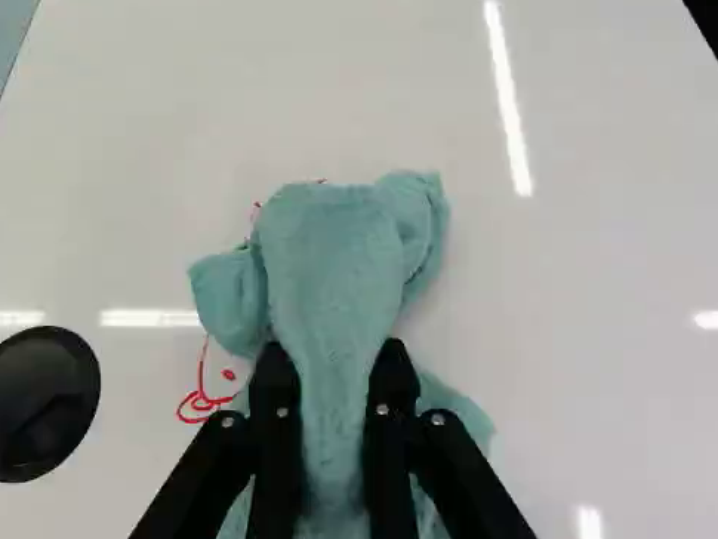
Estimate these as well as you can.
**Question:** Based on this photo, what's the distance between the spot at 678,8 and the spot at 370,365 in centimetres? Say it as you would aloud.
**Answer:** Forty-two centimetres

**Question:** Camera distance of the spot at 644,299 in centimetres? Say it as you would aloud.
**Answer:** Twenty-three centimetres

**Question:** From the camera, how far is the spot at 88,45 in centimetres? Say it as you would aloud.
**Answer:** Twenty-nine centimetres

**Question:** What depth would a depth sensor at the camera report for the spot at 56,477 in centimetres? Say it as you would aloud.
**Answer:** Eighteen centimetres

**Question:** Depth estimate for the spot at 511,387, please. Answer in centimetres. Say it as you would aloud.
**Answer:** Twenty-one centimetres

**Question:** Along the camera's depth axis, how much farther is the spot at 678,8 than the spot at 370,365 in centimetres? Say it as you would aloud.
**Answer:** Eighteen centimetres

